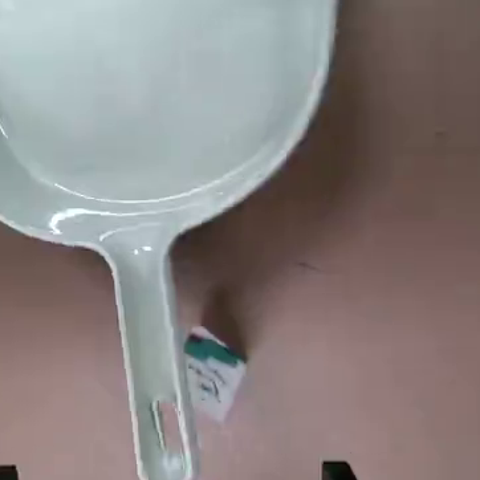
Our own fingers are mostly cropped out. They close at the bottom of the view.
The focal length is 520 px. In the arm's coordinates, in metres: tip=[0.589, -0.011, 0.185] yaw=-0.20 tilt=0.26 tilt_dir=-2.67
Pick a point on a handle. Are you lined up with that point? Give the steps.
Handle: at (155, 370)
Where the gripper would land: (246, 298)
Error right in the picture ≈ -0.039 m
Error up in the picture ≈ -0.020 m
Picture right, in the arm's axes = (cos(yaw), sin(yaw)) = (cos(-0.20), sin(-0.20)) = (0.980, -0.199)
Picture up, in the arm's axes = (-sin(yaw), cos(yaw)) = (0.199, 0.980)
Move = error right · picture right + error up · picture up = -0.039 · (0.980, -0.199) + (-0.020) · (0.199, 0.980) = (-0.042, -0.012) m
New position = tip + move = (0.589, -0.011) + (-0.042, -0.012) = (0.547, -0.023) m
Length of the move = √((-0.042)² + (-0.012)²) = 0.044 m
Lined up (within 0.02 m)? 0.044 ≥ 0.02, so no
